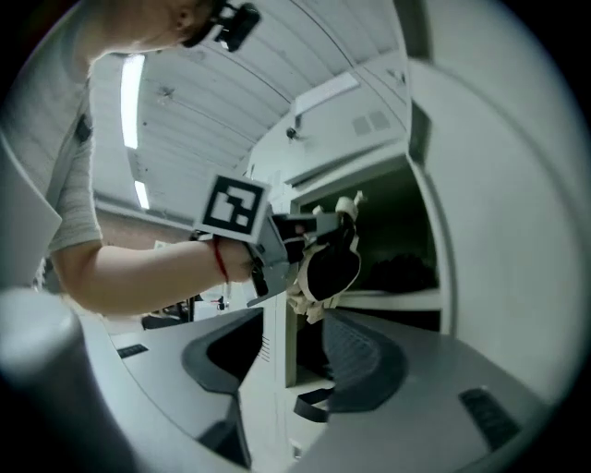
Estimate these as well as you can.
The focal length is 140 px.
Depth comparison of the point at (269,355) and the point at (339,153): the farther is the point at (269,355).
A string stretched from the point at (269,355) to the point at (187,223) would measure 444.4 cm.
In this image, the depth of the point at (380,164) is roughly 19.4 cm.
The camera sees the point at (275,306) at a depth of 27.1 cm.
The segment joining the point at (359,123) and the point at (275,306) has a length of 38.1 cm.
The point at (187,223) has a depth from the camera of 345.5 cm.
